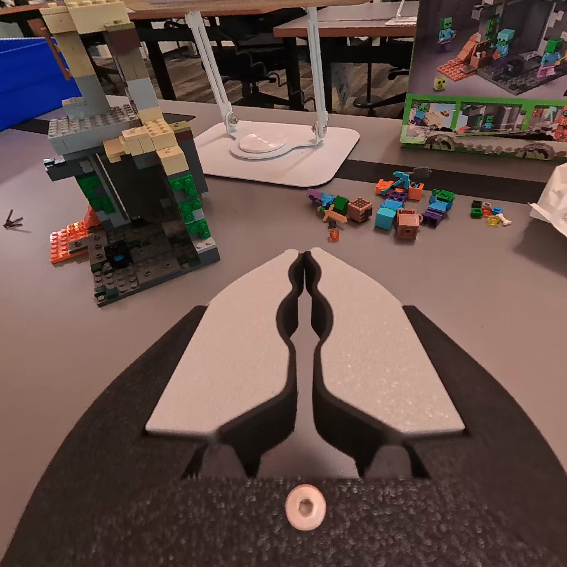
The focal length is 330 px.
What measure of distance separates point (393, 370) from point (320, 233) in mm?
230

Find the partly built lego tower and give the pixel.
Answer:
(132, 152)

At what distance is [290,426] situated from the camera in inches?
3.04

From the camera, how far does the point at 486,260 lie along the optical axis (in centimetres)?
24.4

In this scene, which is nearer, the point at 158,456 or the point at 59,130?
the point at 158,456

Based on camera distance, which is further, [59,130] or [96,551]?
[59,130]

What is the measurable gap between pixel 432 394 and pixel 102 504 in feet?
0.207

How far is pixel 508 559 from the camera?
4.3cm

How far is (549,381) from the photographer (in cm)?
17.4

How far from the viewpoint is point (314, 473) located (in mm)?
161

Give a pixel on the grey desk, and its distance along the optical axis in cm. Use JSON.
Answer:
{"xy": [488, 328], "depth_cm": 20.2}

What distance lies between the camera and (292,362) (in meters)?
0.079

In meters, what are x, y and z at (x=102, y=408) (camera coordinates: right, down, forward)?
(-0.036, 0.025, 0.071)

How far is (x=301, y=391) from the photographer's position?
0.626 feet

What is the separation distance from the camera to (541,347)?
189mm

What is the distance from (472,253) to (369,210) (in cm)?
9.2

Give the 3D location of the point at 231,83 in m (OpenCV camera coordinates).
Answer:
(-0.506, -2.037, 3.353)

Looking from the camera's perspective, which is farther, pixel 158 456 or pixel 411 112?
pixel 411 112

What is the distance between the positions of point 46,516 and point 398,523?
5.4cm
